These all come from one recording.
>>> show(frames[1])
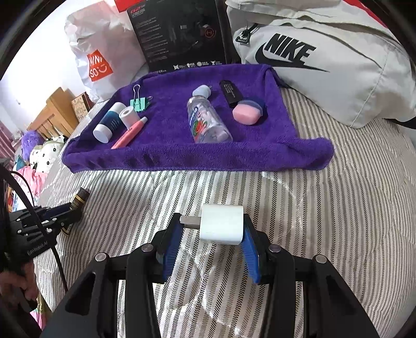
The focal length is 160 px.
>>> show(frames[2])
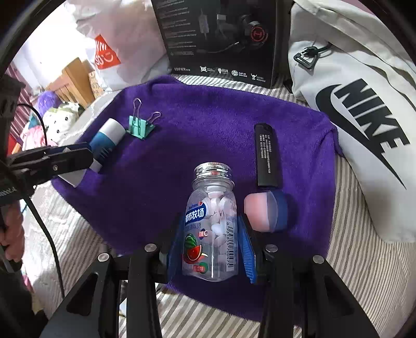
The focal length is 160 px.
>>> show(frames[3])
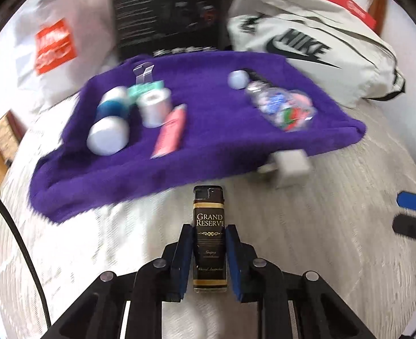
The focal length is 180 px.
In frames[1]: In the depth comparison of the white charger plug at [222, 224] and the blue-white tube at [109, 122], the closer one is the white charger plug.
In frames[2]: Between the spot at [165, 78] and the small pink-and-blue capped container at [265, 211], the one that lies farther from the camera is the spot at [165, 78].
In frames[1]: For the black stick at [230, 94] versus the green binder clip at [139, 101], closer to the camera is the black stick.
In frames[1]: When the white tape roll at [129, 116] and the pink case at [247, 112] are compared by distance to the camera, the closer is the pink case.
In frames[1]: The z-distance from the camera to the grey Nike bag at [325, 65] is 0.13 m.
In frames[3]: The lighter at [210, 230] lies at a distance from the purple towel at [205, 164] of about 0.05 m.
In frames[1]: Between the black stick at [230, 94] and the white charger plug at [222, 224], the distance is 0.20 m.
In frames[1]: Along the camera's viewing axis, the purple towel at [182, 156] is 0.15 m out.
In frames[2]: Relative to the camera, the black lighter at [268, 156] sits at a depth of 0.15 m.
